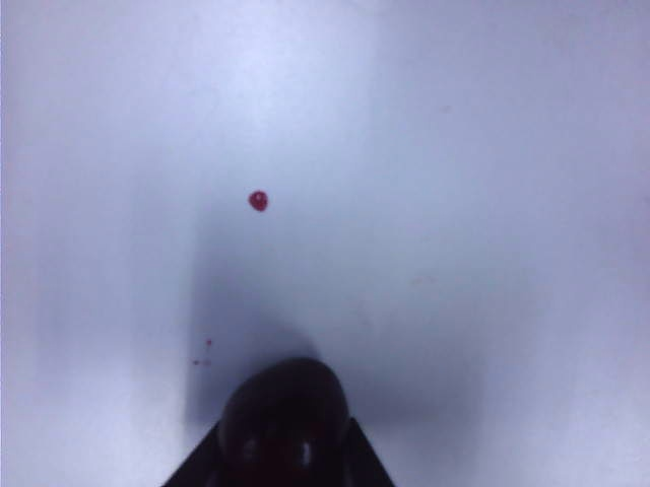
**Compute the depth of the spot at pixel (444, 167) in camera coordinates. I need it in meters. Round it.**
0.10

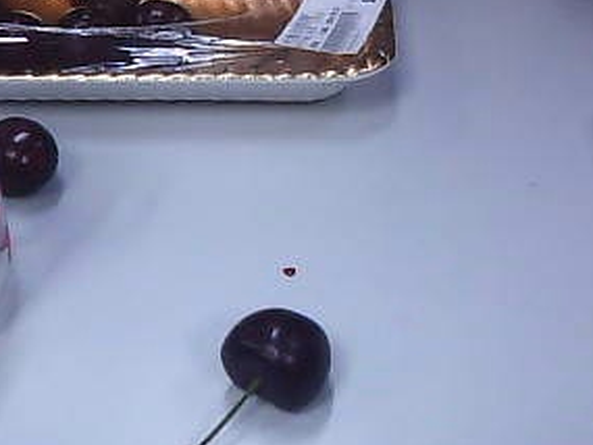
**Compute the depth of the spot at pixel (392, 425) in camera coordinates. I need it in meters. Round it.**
0.26

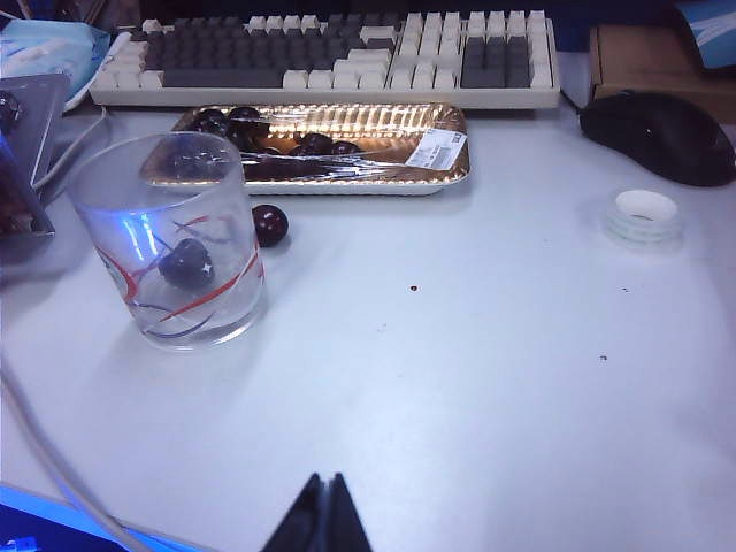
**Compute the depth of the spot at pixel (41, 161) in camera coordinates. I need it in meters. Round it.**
0.41

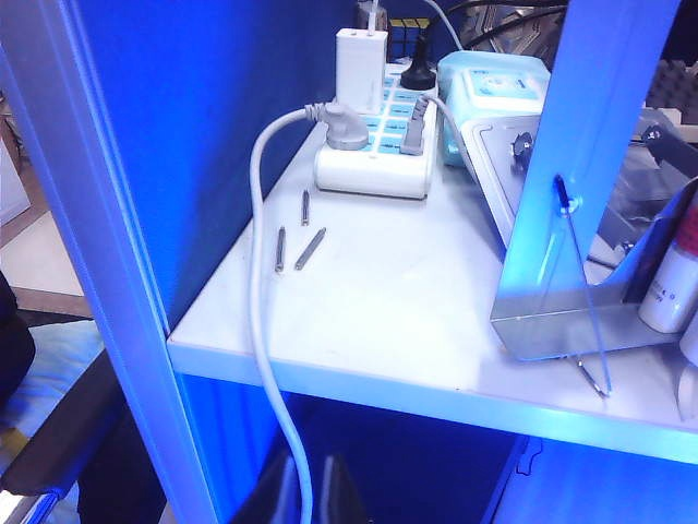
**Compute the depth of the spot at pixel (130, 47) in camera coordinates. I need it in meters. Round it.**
0.22

